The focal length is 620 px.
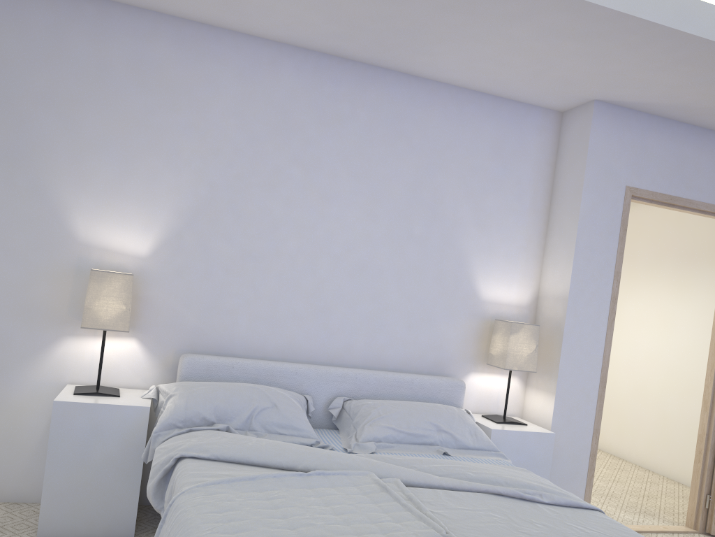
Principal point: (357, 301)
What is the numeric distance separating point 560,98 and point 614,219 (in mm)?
770

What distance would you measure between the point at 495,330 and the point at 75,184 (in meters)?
2.40

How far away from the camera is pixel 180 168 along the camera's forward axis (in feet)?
10.4

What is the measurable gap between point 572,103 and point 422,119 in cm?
91

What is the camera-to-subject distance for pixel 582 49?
291cm

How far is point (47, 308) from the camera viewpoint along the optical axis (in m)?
3.03

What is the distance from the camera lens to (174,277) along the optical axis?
3195 mm

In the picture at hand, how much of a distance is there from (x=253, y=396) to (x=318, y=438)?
361 millimetres

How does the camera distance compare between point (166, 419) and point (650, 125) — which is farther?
point (650, 125)

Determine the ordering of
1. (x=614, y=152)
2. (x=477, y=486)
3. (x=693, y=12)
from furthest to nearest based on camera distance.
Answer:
(x=614, y=152), (x=693, y=12), (x=477, y=486)

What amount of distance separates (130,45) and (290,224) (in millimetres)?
1181

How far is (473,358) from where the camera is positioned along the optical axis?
373cm

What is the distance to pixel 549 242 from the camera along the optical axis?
12.4 ft

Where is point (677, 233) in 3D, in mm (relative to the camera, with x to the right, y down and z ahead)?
(2870, -614, 5544)

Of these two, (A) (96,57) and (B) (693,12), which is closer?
(B) (693,12)

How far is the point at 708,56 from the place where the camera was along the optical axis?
9.25 feet

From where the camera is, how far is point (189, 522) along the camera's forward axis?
176 cm

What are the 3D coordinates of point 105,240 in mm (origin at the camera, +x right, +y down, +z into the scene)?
(-1260, -304, 3087)

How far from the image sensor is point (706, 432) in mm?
3930

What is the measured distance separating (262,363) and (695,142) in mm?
2908

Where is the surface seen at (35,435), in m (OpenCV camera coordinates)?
(-1.58, 0.66, 3.04)

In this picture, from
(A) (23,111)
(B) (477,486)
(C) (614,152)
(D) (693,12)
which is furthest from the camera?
(C) (614,152)

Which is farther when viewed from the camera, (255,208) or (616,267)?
(616,267)
